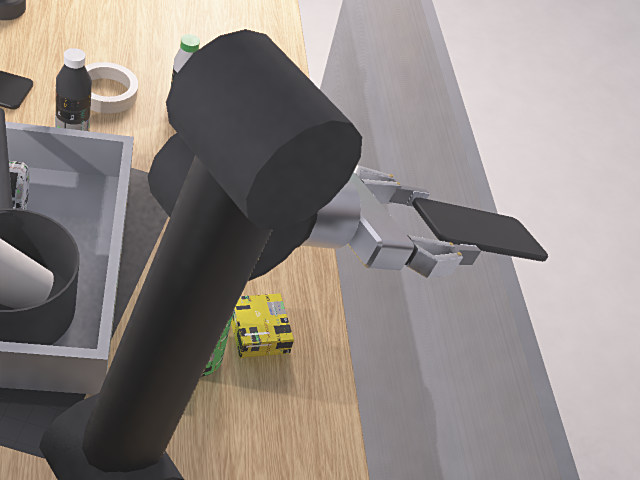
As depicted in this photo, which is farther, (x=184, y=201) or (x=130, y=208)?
(x=130, y=208)

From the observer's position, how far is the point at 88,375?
1192 millimetres

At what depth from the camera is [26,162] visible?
4.757 ft

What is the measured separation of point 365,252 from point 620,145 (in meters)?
2.461

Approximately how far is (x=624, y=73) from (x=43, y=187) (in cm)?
256.0

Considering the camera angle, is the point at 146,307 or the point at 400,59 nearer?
the point at 146,307

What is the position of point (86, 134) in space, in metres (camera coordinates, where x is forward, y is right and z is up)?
(1.425, -0.337, 0.152)

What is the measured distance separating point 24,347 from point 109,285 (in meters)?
0.138

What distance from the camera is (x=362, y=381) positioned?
1746 mm

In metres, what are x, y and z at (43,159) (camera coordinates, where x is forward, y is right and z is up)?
(1.447, -0.406, 0.118)

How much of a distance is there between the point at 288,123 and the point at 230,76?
61 millimetres

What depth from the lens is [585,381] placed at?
2461 millimetres

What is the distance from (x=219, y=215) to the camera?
0.727 m

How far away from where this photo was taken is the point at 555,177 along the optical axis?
2.990 m

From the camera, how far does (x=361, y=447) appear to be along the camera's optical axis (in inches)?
49.15

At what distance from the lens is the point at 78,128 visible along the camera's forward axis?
1491 mm

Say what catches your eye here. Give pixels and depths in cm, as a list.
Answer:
- box (261,326): 130.7 cm
- phone (479,229): 105.6 cm
